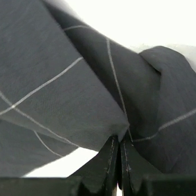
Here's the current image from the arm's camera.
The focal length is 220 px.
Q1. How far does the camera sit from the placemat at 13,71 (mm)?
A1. It's 177 mm away.

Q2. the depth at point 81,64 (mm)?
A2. Estimated at 166 mm.

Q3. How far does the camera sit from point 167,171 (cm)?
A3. Around 14.9 cm.

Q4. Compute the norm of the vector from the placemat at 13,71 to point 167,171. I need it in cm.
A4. That's roughly 13.6 cm.

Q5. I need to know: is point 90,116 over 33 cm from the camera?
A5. No.

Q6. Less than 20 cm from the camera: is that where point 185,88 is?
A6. Yes.

